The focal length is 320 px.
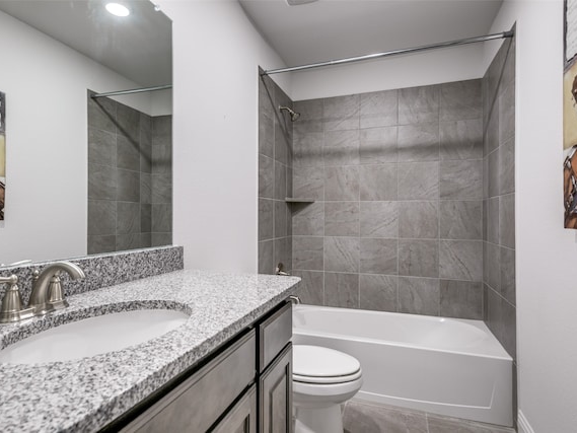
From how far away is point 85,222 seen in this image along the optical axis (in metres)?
1.05

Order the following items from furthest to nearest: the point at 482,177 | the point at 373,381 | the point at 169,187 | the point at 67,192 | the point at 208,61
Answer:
the point at 482,177 > the point at 373,381 > the point at 208,61 > the point at 169,187 > the point at 67,192

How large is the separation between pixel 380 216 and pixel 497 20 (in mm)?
1589

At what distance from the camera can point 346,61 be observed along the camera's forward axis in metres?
2.12

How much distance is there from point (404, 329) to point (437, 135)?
1615mm

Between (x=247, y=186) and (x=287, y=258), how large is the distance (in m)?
0.98

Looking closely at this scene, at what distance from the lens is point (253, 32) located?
231cm

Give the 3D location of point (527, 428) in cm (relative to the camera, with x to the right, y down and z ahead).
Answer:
(121, 107, 166)

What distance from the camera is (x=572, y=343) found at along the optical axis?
3.96 feet

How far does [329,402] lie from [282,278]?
75cm

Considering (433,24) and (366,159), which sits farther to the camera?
(366,159)

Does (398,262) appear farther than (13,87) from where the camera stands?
Yes

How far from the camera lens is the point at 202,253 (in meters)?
1.66

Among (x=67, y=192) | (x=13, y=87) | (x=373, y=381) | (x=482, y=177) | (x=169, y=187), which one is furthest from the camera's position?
(x=482, y=177)

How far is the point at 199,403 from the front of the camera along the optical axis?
2.12ft

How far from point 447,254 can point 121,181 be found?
8.08 ft

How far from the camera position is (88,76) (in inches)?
41.7

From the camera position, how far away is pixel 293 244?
3.08 m

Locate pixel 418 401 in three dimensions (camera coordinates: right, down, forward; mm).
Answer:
(792, 1129, 1985)

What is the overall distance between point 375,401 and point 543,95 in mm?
1912

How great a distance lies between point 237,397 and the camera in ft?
2.62

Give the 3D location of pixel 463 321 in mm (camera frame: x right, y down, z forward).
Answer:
(1365, 822, 2541)

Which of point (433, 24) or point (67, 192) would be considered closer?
point (67, 192)
